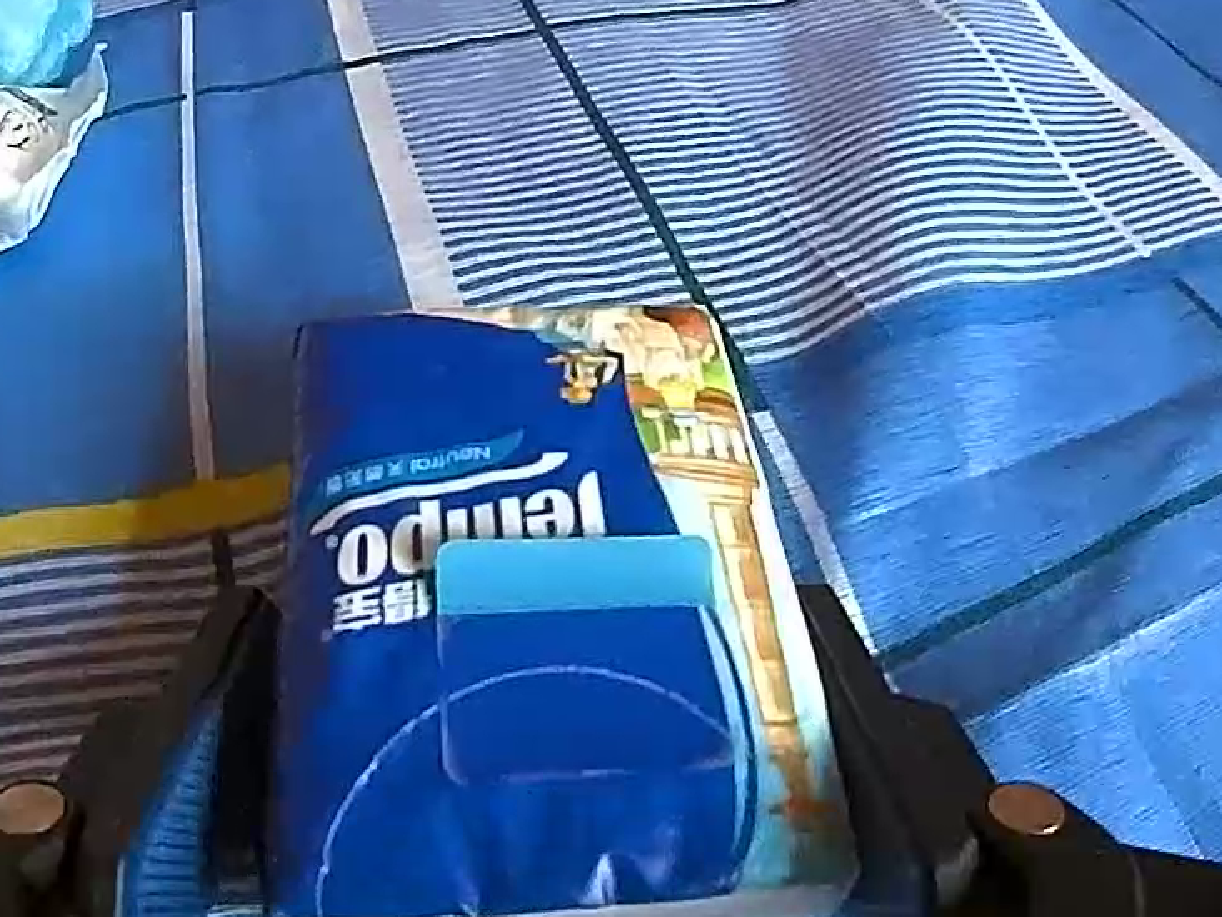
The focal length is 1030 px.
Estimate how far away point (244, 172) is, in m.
0.190
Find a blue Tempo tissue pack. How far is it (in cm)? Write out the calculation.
Pixel: (545, 622)
Edges: (281, 649), (800, 632)
Size in the image = sqrt((800 - 281)**2 + (649 - 632)**2) = 519 px
Actual size ~ 5.0 cm
Distance from the camera = focal length * actual size / size in the image = 1030 * 5.0 / 519 = 9.9 cm
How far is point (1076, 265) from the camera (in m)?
0.169
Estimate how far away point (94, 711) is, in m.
0.113
